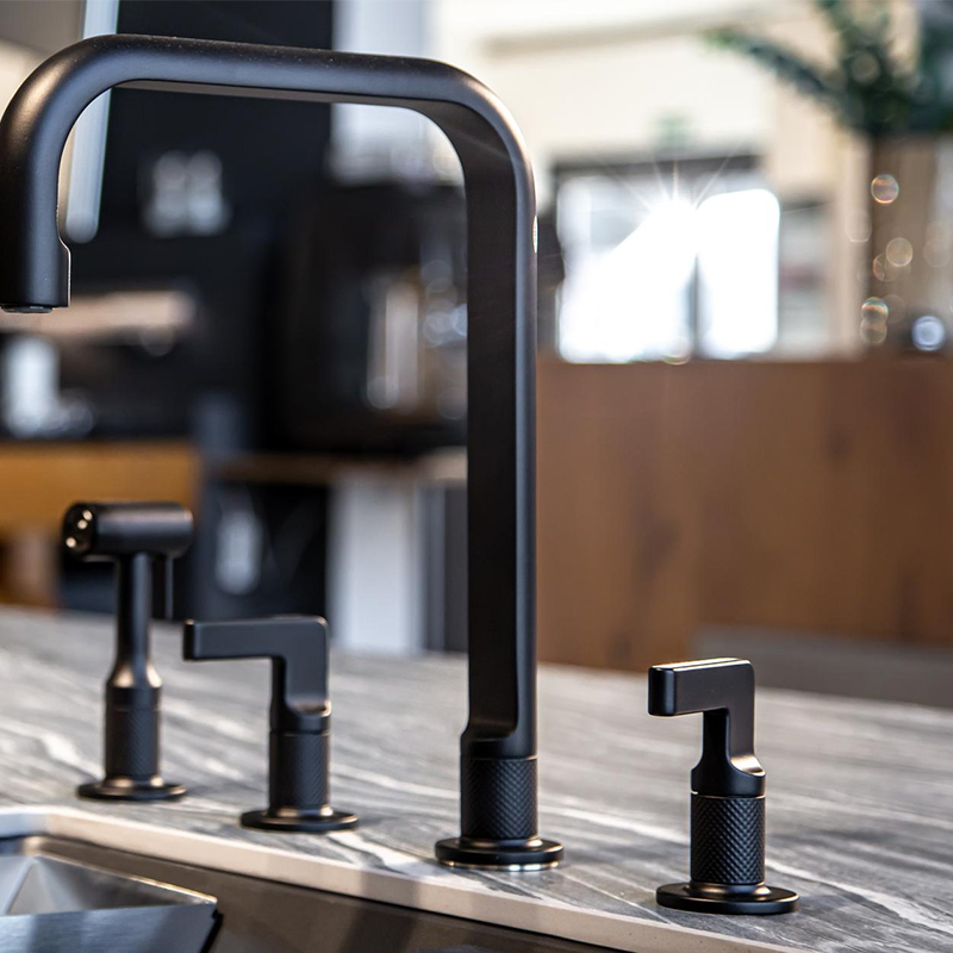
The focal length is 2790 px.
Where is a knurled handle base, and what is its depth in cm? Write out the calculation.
Location: (727, 861)
Opposite edges: (721, 797), (730, 913)
Size in the image = √((730 − 721)² + (913 − 797)²) = 116 px
Physical size ≈ 4.5 cm
Depth = focal length × physical size ÷ size in the image = 2790 × 4.5 ÷ 116 = 108.2 cm
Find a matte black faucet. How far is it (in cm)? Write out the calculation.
Location: (489, 343)
Opposite edges: (168, 41), (561, 852)
Size in the image = √((561 − 168)² + (852 − 41)²) = 901 px
Physical size ≈ 36.1 cm
Depth = focal length × physical size ÷ size in the image = 2790 × 36.1 ÷ 901 = 111.8 cm
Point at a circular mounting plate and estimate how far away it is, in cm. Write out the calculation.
Location: (728, 898)
Opposite edges: (654, 895), (799, 902)
Size in the image = √((799 − 654)² + (902 − 895)²) = 145 px
Physical size ≈ 5.6 cm
Depth = focal length × physical size ÷ size in the image = 2790 × 5.6 ÷ 145 = 107.8 cm
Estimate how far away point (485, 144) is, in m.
1.133
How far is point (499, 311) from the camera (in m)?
1.122
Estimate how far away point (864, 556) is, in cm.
314.9
